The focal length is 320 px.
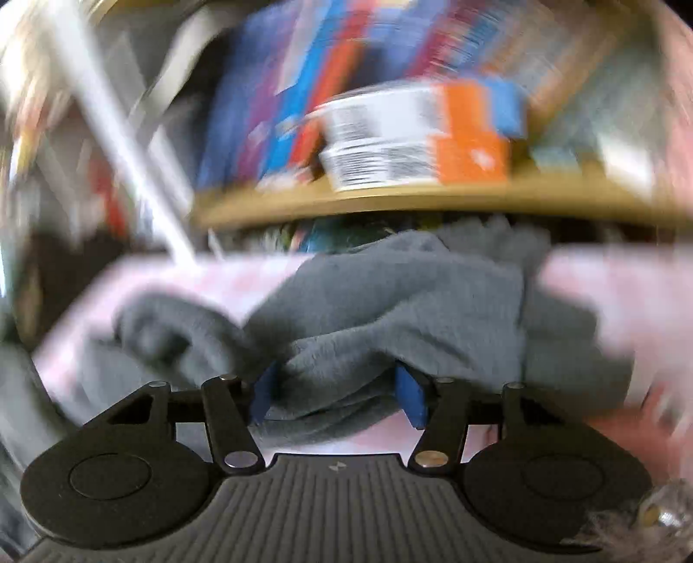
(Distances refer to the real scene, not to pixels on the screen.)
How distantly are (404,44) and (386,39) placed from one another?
1.5cm

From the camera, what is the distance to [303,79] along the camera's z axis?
248mm

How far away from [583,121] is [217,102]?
35.7cm

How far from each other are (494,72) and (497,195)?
4.09 inches

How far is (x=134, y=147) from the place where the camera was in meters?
0.270

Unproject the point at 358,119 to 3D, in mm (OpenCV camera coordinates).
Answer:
(18, -122, 210)

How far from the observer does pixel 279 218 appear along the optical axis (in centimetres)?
29.7

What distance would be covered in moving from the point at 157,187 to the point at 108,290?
0.206m

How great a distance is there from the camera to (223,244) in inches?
14.47

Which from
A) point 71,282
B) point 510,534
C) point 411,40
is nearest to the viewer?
point 510,534

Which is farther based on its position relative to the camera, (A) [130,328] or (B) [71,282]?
(B) [71,282]

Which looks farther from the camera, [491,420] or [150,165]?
[150,165]

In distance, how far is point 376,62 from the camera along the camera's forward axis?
22.1cm

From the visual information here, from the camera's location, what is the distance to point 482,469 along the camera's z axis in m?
0.050

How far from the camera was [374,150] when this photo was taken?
0.733ft

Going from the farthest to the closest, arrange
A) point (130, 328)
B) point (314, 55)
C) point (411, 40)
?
point (314, 55), point (411, 40), point (130, 328)

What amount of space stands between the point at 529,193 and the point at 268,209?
0.226 metres

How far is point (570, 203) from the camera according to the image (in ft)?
0.595

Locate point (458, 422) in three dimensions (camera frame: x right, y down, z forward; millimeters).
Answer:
(29, 32, 68)

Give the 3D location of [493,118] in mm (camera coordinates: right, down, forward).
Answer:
(107, -115, 176)

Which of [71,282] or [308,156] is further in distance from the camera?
[71,282]

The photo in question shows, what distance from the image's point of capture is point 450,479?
0.050 meters

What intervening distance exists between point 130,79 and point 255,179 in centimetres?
20.2
